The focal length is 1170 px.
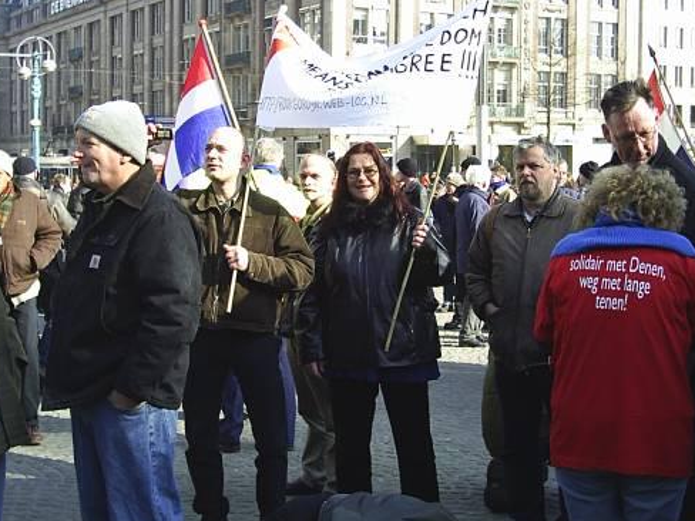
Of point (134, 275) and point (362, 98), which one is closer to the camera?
point (134, 275)

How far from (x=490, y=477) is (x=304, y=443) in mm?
2011

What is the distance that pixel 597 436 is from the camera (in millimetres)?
4256

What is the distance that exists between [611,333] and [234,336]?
2.13m

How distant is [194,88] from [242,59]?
6152 cm

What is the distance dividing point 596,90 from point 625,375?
65.9 meters

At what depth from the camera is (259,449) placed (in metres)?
5.80

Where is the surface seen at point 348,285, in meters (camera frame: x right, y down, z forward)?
(0.00, 0.12, 5.79)

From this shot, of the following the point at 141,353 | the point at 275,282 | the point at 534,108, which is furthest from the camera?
the point at 534,108

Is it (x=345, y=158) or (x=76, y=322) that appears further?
(x=345, y=158)

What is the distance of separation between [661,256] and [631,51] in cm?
6736

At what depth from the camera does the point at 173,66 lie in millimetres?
76542

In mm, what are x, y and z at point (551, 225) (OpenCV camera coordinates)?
(1015, -174, 5811)

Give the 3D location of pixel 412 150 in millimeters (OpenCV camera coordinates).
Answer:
(3390, -5778, 60994)

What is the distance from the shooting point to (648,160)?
539 cm

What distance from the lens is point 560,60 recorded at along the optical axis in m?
64.7

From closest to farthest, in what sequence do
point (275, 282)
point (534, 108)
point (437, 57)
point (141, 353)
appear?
point (141, 353), point (275, 282), point (437, 57), point (534, 108)

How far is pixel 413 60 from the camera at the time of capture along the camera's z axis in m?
7.23

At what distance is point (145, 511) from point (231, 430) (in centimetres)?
367

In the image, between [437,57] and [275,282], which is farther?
[437,57]

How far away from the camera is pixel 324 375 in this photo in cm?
589

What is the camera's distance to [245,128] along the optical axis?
218ft

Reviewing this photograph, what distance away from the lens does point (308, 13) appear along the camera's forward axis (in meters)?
61.9
